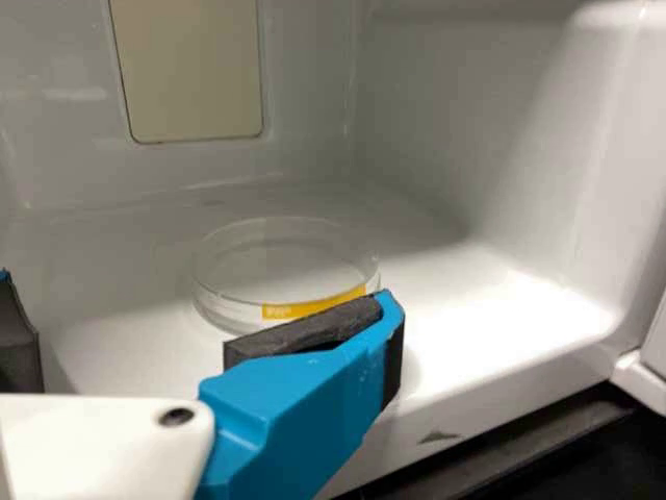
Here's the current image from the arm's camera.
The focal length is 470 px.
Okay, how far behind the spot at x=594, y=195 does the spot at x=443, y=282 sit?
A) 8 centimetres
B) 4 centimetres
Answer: B
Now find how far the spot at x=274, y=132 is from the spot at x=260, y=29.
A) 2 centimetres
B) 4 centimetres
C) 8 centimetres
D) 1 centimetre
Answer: C
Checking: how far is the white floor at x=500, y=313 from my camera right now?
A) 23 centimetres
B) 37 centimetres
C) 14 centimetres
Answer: A
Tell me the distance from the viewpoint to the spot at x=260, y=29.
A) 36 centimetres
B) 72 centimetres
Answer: A
